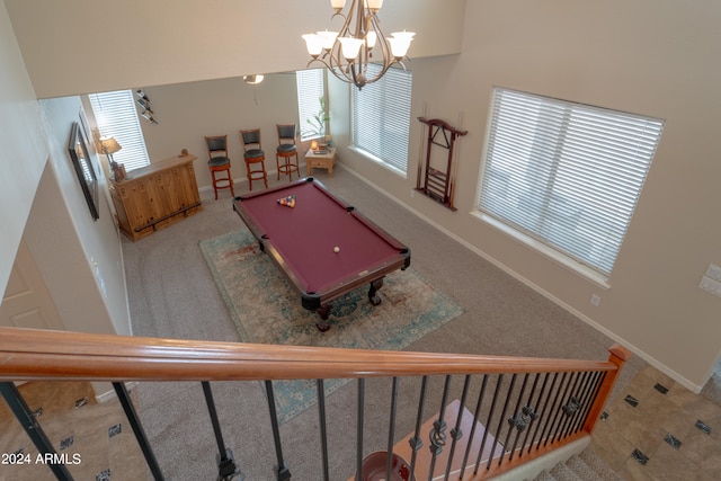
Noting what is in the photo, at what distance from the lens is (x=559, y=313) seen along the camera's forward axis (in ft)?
16.1

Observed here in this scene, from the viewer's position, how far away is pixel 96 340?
61cm

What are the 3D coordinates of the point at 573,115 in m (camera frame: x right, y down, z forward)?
(2.30, -1.35, 4.35)

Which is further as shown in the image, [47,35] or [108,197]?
[108,197]

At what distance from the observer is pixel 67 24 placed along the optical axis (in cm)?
298

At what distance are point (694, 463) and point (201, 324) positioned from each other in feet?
16.2

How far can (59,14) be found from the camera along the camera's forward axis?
9.62ft

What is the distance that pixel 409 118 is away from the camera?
21.8 ft

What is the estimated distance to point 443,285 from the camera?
5.36 metres

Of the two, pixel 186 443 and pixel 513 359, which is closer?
pixel 513 359

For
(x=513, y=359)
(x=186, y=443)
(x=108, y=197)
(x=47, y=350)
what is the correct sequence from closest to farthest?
(x=47, y=350), (x=513, y=359), (x=186, y=443), (x=108, y=197)

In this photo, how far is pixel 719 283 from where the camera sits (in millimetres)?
3580

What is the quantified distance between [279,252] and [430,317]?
1.94 metres

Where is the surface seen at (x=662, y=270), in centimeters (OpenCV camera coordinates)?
(296, 30, 395)

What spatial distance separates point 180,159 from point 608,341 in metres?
6.68

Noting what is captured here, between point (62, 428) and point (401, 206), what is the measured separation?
5506mm

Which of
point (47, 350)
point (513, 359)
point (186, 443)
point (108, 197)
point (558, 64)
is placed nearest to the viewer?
point (47, 350)

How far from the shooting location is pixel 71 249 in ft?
10.6

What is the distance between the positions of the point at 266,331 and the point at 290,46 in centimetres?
305

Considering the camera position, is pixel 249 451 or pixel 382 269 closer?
pixel 249 451

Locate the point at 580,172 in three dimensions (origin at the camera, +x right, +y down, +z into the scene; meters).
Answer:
(2.43, -0.75, 4.45)

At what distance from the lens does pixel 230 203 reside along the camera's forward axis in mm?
7418

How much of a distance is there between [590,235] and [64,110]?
19.0 ft
